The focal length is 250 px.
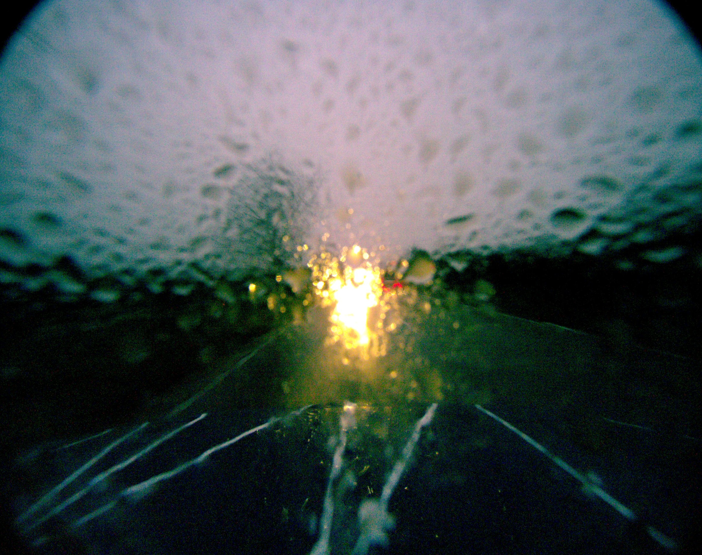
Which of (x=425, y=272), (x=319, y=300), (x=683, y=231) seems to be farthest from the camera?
(x=425, y=272)

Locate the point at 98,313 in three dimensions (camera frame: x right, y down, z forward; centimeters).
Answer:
(-1963, 255, 1905)

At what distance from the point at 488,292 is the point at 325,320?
42.2 ft

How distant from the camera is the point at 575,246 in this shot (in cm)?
1231

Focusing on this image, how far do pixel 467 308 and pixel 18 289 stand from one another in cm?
2494

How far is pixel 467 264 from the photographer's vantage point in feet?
73.7

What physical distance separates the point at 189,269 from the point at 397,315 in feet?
33.3

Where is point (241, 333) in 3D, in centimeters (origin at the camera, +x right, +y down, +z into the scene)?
(-382, 183, 852)

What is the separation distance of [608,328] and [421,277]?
96.6 feet

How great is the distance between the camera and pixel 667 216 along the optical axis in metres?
8.72

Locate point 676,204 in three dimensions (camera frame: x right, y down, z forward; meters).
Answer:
(11.41, -2.65, 8.67)

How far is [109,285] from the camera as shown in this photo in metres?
19.4

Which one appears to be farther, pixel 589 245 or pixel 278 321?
pixel 589 245

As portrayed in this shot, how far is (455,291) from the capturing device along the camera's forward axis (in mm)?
21598

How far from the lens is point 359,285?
2485cm

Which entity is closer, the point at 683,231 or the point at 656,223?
the point at 683,231

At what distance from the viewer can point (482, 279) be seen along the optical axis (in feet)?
63.0

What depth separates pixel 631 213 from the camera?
9.74 metres

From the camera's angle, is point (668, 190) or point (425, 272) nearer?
point (668, 190)

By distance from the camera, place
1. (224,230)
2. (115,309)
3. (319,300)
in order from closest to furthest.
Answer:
(224,230)
(319,300)
(115,309)

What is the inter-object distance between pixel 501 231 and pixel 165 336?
10673mm

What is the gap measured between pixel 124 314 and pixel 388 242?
25.0 meters

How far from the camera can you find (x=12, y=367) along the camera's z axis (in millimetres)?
6070
